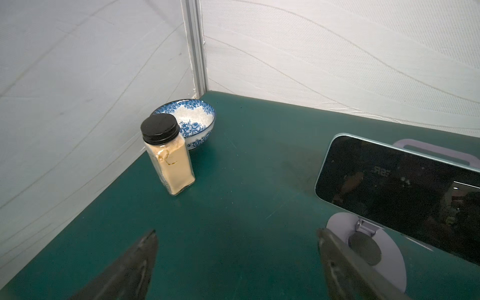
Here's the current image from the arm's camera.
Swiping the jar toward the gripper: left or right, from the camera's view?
Right.
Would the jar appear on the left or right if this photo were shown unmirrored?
Left.
